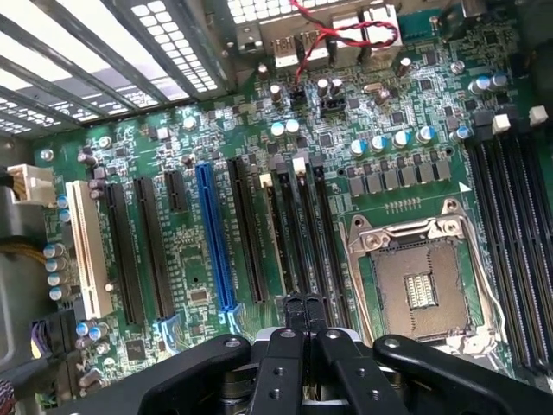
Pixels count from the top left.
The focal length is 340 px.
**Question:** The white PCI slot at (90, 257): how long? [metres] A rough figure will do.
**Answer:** Estimated 0.08 m.

